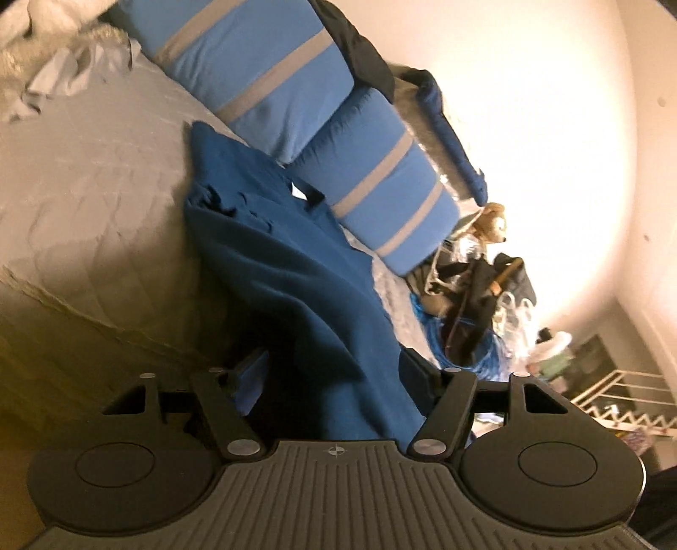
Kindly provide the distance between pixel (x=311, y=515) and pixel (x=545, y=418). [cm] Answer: 6.3
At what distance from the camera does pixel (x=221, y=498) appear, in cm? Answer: 4.5
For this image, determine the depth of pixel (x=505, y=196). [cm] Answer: 140.8
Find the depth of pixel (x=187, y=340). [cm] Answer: 24.8
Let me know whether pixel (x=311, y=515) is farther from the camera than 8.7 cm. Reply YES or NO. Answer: NO
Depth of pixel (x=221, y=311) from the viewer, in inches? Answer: 11.9
